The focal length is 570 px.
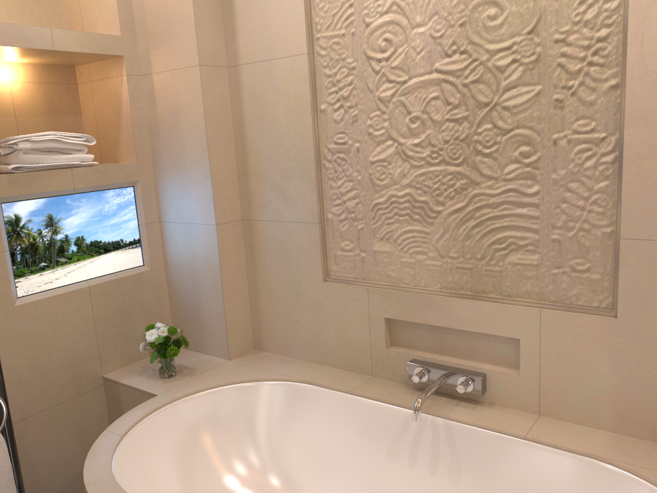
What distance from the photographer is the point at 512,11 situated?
5.54 feet

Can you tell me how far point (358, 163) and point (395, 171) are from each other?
0.16m

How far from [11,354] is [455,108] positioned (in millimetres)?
1813

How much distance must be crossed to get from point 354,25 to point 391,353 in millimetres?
1203

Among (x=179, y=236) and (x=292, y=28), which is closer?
(x=292, y=28)

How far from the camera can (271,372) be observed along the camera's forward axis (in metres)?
2.33

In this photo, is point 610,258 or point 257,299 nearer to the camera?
point 610,258

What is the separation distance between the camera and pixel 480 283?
1916mm

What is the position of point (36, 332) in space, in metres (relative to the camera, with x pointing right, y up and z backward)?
(-1.11, -0.33, -2.17)

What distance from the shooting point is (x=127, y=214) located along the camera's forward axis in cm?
248

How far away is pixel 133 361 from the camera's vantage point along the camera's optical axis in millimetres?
2524

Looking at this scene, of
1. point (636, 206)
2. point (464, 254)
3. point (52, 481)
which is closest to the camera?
point (636, 206)

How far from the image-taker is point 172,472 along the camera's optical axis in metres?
2.06

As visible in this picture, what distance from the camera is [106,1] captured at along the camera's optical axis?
7.85 ft

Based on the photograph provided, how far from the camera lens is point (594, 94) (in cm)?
160

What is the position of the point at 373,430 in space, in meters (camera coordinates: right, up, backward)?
(0.16, -0.66, -2.03)

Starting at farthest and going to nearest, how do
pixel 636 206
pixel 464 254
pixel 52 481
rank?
pixel 52 481 → pixel 464 254 → pixel 636 206

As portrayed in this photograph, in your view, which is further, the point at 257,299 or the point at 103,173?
the point at 257,299

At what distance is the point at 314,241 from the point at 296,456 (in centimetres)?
84

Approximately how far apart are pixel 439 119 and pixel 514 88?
26cm

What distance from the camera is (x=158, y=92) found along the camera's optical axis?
2.42 meters

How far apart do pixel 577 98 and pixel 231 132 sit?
1369 millimetres

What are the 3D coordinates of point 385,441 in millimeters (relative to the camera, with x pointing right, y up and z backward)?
(199, -684, -1998)
